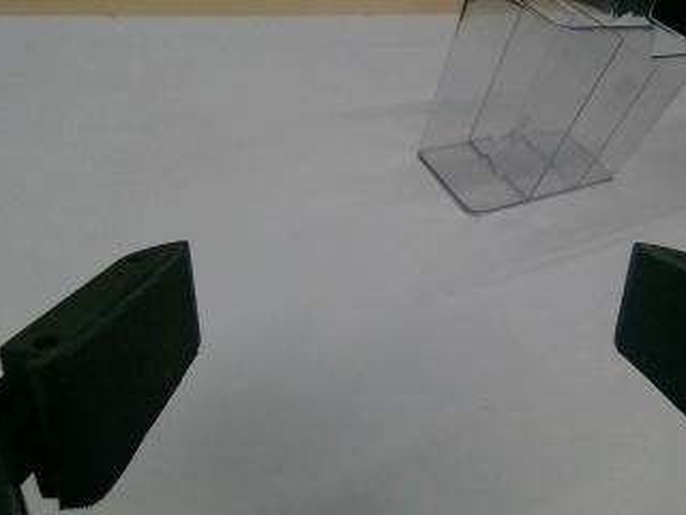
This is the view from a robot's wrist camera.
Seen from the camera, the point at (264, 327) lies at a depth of 19 cm.
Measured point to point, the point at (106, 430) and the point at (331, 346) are 12 cm apart.
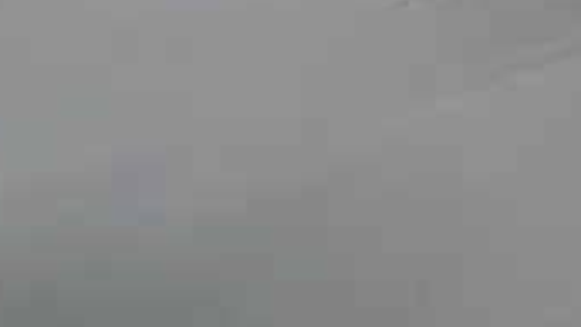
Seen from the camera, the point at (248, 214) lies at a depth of 19 cm.
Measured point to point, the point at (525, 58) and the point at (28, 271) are 17 cm apart.
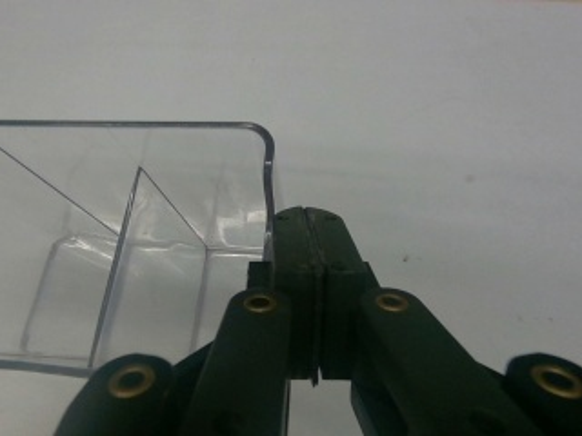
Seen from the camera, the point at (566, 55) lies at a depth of 22 cm.
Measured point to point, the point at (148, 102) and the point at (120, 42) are 6 cm apart.
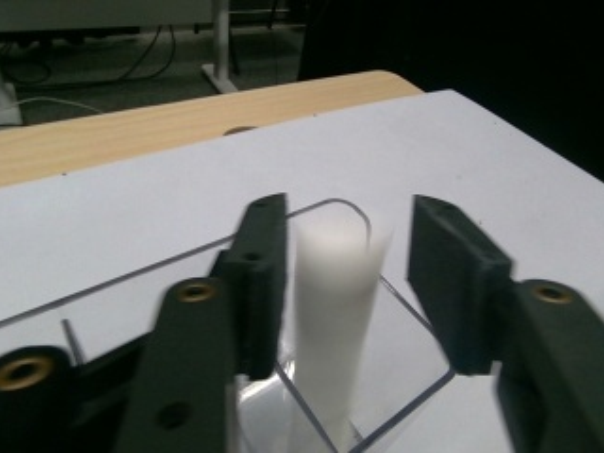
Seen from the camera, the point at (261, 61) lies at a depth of 196 cm.
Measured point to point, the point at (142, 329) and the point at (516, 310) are 18 cm apart.
